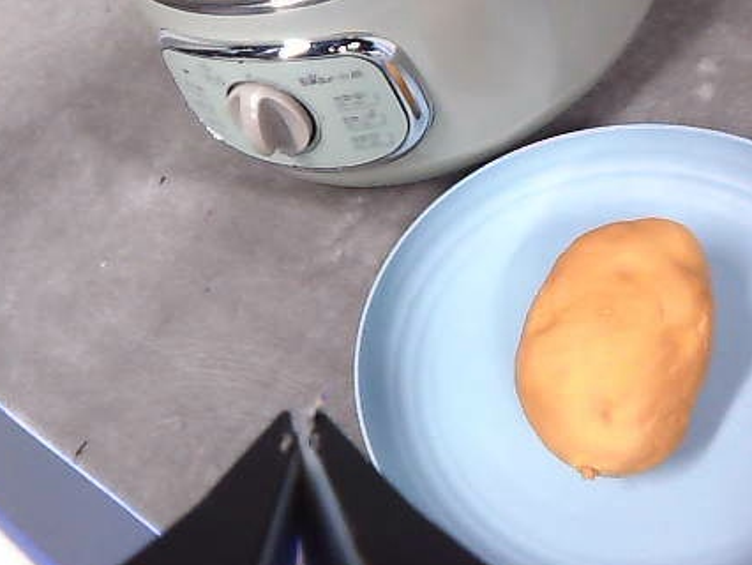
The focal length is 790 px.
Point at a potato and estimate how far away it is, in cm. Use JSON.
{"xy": [615, 343], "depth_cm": 26.1}
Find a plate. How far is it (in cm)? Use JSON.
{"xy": [740, 518], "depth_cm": 27.2}
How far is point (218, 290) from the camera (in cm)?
41.0
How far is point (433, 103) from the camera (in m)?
0.324
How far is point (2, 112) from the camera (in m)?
0.555
